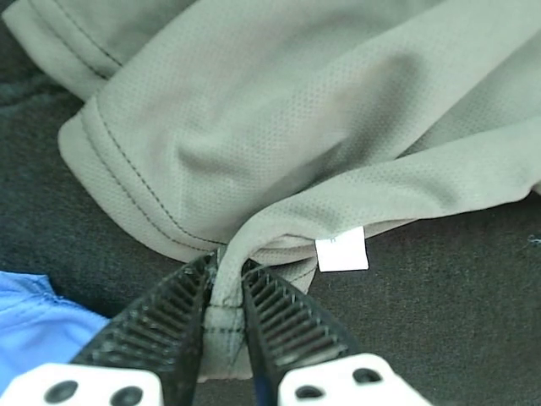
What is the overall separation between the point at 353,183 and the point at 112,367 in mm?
98

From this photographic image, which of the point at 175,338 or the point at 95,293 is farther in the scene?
the point at 95,293

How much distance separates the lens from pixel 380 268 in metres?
0.18

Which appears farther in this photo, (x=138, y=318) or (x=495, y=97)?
(x=495, y=97)

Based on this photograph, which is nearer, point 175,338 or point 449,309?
point 175,338

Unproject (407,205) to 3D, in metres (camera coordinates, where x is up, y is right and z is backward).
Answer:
(-0.003, 0.055, -0.144)

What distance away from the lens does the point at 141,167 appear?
0.14 metres

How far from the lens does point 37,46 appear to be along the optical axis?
5.82 inches

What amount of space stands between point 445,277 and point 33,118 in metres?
0.19

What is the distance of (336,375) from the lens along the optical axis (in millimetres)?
86

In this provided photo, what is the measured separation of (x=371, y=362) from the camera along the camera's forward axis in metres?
0.09

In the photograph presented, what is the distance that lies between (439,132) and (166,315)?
5.01 inches

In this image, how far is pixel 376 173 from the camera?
14.4cm

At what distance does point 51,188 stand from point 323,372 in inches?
5.22

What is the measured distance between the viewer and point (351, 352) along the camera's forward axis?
0.317 feet

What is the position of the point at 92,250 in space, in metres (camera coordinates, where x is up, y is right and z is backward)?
(-0.024, -0.075, -0.171)

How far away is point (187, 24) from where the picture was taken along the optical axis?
134 mm
